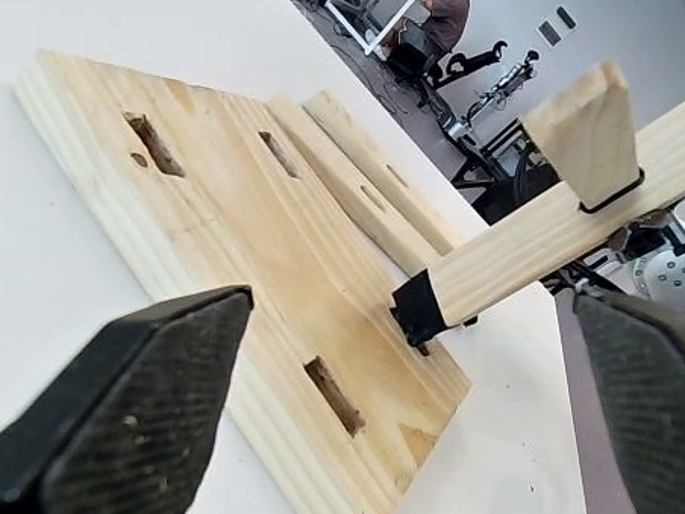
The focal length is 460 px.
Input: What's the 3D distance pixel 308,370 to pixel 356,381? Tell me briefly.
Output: My estimate is 29 mm.
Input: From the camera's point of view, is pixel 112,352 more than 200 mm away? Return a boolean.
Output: False
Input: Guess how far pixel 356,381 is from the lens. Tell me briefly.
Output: I'd estimate 214 mm.
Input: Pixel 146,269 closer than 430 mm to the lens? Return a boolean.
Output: True
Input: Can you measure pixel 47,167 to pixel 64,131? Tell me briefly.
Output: It comes to 16 mm.
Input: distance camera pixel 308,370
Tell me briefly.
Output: I'd say 197 mm.
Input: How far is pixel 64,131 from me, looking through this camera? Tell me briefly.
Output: Close to 207 mm.
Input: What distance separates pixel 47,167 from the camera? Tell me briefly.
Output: 207 mm.
